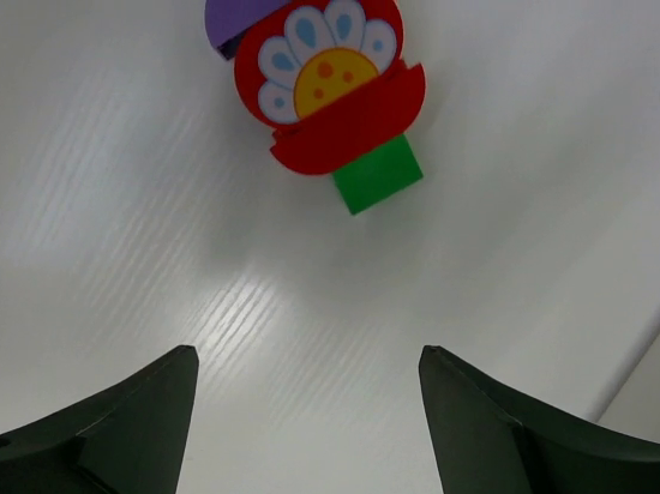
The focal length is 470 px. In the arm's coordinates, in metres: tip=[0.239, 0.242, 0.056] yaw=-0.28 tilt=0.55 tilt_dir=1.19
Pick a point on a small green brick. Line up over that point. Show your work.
Small green brick: pixel (387, 168)
Where the gripper would land: (297, 288)
Offset right in the image ≈ 0.034 m
Offset up in the image ≈ 0.057 m
Image right, in the arm's axes = (cos(yaw), sin(yaw)) = (cos(-0.28), sin(-0.28)) = (0.961, -0.276)
Image up, in the arm's axes = (-sin(yaw), cos(yaw)) = (0.276, 0.961)
Move = offset right × image right + offset up × image up = 0.034 × (0.961, -0.276) + 0.057 × (0.276, 0.961) = (0.048, 0.045) m
New position = tip + move = (0.239, 0.242) + (0.048, 0.045) = (0.287, 0.287) m
Distance to move = √(0.048² + 0.045²) = 0.066 m
Lined up before moving (within 0.02 m)? 0.066 ≥ 0.02, so no
